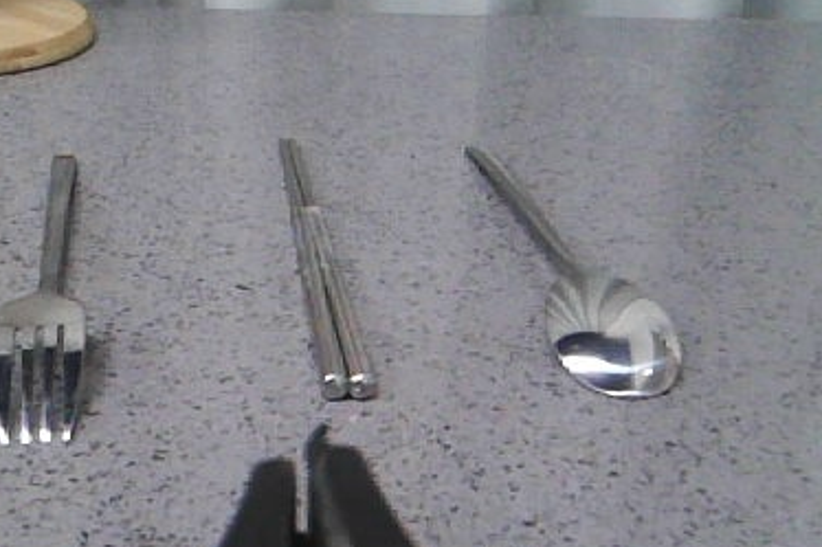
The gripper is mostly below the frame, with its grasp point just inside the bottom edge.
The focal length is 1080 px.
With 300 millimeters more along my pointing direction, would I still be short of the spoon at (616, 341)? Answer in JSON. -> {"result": false}
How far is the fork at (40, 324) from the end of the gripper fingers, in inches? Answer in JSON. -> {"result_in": 7.7}
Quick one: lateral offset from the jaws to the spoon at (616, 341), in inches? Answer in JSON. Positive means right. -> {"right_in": 3.4}
